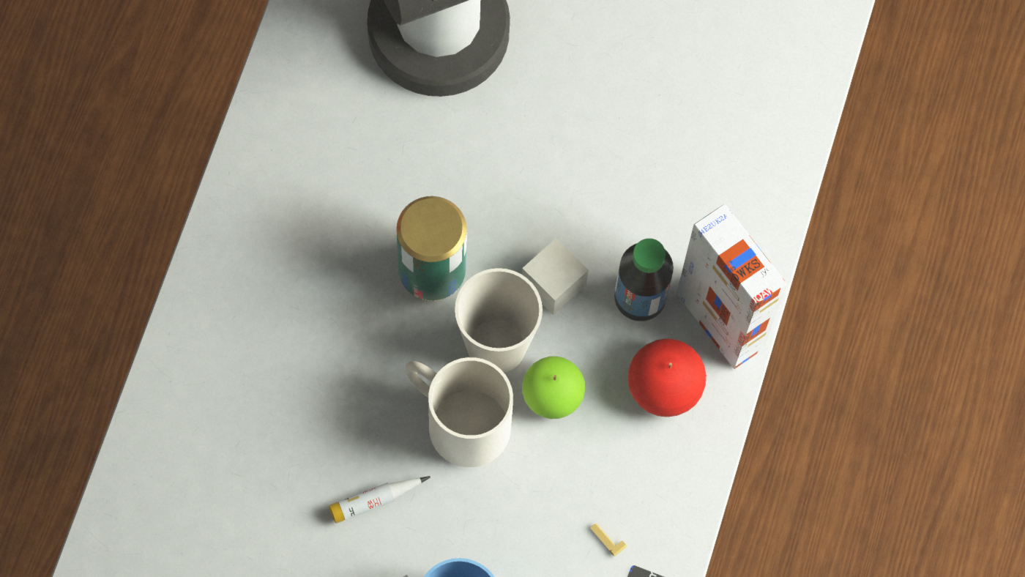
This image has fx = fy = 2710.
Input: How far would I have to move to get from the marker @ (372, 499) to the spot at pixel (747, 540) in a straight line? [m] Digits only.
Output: 1.08
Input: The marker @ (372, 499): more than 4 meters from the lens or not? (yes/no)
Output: no
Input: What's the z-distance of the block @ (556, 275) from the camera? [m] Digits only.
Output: 2.61
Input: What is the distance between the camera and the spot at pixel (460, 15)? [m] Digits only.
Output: 2.61
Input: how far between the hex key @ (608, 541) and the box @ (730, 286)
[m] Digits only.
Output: 0.28
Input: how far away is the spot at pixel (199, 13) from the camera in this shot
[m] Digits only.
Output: 3.76
